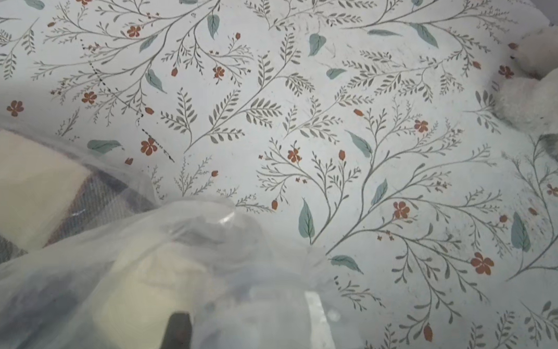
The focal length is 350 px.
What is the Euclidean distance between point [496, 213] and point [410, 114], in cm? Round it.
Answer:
11 cm
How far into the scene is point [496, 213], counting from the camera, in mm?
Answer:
362 mm
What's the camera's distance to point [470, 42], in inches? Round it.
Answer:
17 in
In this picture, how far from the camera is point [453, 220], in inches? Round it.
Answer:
14 in
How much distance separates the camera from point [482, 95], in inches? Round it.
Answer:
16 in
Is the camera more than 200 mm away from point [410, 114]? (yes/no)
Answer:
Yes
